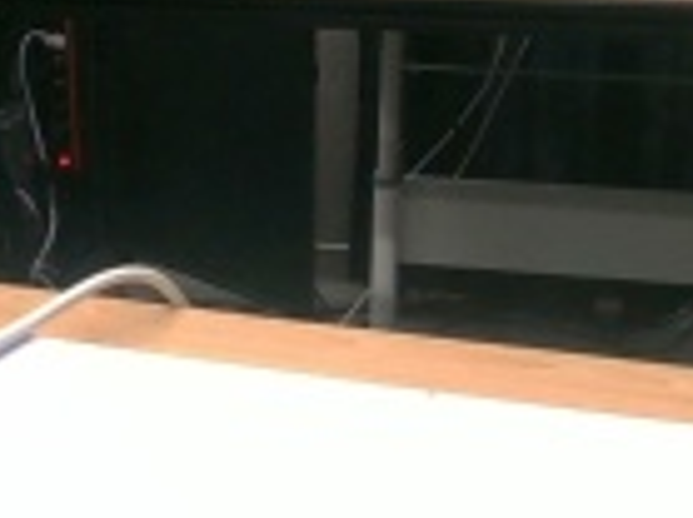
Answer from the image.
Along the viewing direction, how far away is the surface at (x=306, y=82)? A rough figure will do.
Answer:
approximately 1.99 m
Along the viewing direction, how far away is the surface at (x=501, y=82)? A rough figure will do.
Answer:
approximately 2.14 m
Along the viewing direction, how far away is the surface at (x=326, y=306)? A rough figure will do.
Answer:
approximately 2.13 m
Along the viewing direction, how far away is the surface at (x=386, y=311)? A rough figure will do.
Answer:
approximately 1.89 m
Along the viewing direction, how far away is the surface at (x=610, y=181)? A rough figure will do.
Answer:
approximately 2.18 m
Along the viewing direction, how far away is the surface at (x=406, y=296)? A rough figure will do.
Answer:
approximately 2.21 m
